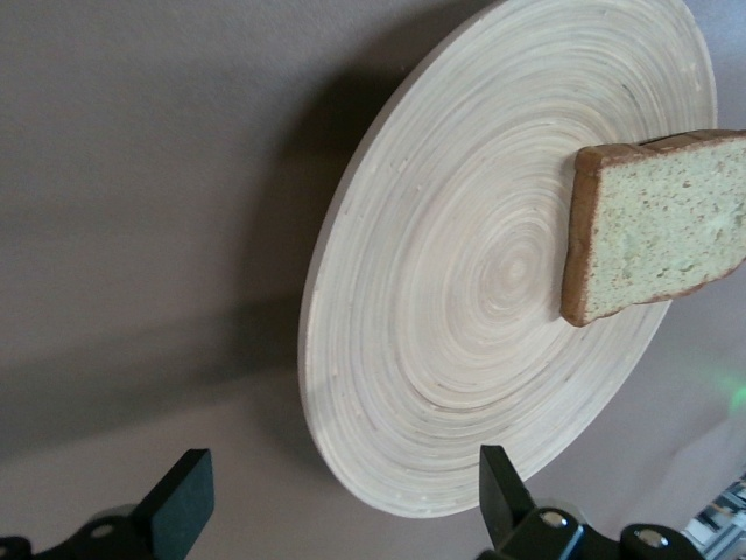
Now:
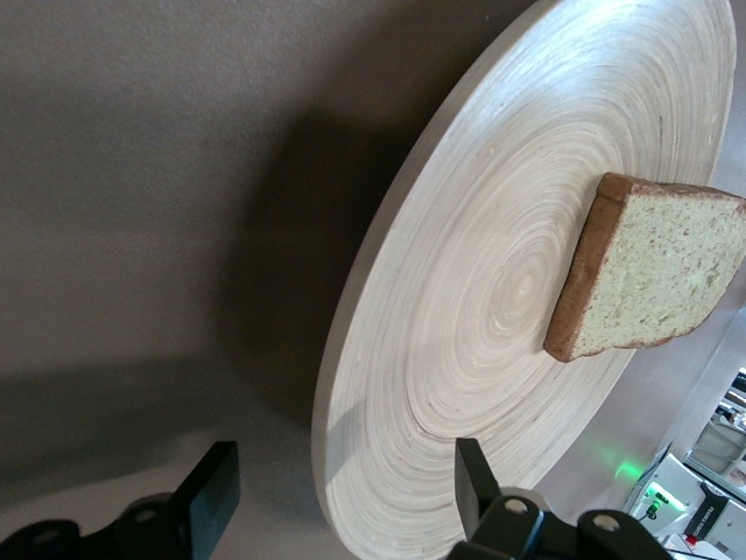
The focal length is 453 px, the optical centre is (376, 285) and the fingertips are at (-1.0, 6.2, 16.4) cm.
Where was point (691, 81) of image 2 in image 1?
[644, 45]
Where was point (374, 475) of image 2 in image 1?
[389, 448]
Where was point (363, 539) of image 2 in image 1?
[386, 497]
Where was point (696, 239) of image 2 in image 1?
[702, 188]
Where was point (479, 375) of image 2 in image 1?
[490, 351]
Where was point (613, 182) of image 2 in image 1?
[586, 159]
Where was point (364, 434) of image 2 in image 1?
[367, 420]
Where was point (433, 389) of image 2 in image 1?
[438, 372]
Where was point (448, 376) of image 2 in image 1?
[453, 359]
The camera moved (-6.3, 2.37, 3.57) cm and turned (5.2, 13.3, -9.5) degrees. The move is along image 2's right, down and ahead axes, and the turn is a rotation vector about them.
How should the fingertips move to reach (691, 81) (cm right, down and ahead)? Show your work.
Match in image 1: (644, 45)
Lens distortion: small
With the camera's turn undone = (644, 45) rotated by (-5.2, -13.3, 9.5) degrees = (537, 149)
Parallax in x = 537 − 691 = -154 px
Pixels from centre = 537 − 376 = 161 px
Depth = (focal length × move right − pixels from centre × move ahead) ÷ parallax = (453 × (-6.3) − 161 × 3.57) ÷ (-154) = (-2853.9 − 574.77) ÷ (-154) = -3428.67 ÷ (-154) = 22.3 cm
Right of the camera ≈ 15.7 cm
Down from the camera ≈ -10.1 cm
From the fingertips = (right, down, depth) − fingertips = (15.7, -10.1, 22.3) − (-1.0, 6.2, 16.4) = (16.7, -16.3, 5.9) cm
Is that point where the fingertips would close? no
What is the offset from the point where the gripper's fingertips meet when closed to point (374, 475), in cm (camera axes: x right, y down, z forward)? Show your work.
Match in image 1: (389, 448)
Lens distortion: small
With the camera's turn undone = (389, 448) rotated by (-5.2, -13.3, 9.5) degrees = (248, 492)
Parallax in x = 248 − 374 = -126 px
Pixels from centre = 248 − 376 = -128 px
Depth = (focal length × move right − pixels from centre × move ahead) ÷ parallax = (453 × (-6.3) − (-128) × 3.57) ÷ (-126) = (-2853.9 − (-456.96)) ÷ (-126) = -2396.94 ÷ (-126) = 19.0 cm
Right of the camera = (x − centre x) × depth ÷ focal length = (374 − 376) × 19.0 ÷ 453 = -0.1 cm
Down from the camera = (y − centre y) × depth ÷ focal length = (475 − 285) × 19.0 ÷ 453 = 8.0 cm
From the fingertips = (right, down, depth) − fingertips = (-0.1, 8.0, 19.0) − (-1.0, 6.2, 16.4) = (0.9, 1.8, 2.6) cm
Is that point where the fingertips would close? no
